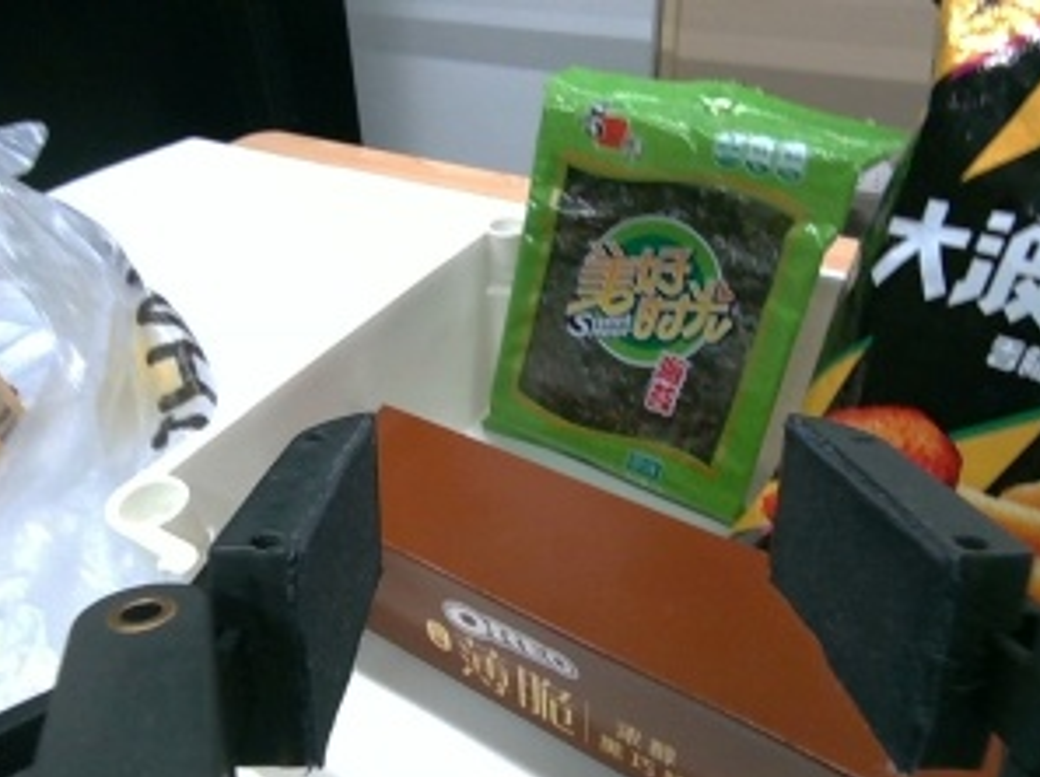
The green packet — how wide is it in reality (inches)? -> 4.0
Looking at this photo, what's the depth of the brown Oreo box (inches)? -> 7.2
